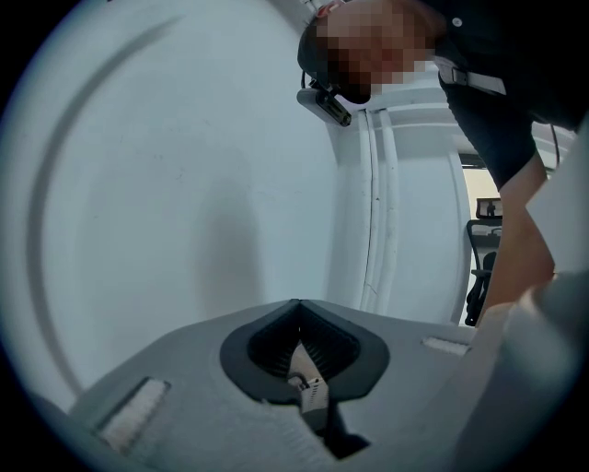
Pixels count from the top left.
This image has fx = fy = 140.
(1) What distance is point (308, 126) from the camera at?
Solution: 812 millimetres
(2) What is the distance between the camera and point (237, 132)?
Solution: 422 millimetres
(3) Compare point (215, 139) with point (396, 146): which one is closer to the camera?
Solution: Point (215, 139)
(4) Depth to point (191, 321), please.
Solution: 329 millimetres
(5) If you measured from the camera, how much farther would point (389, 141) be than point (204, 168)?
Solution: 497 millimetres
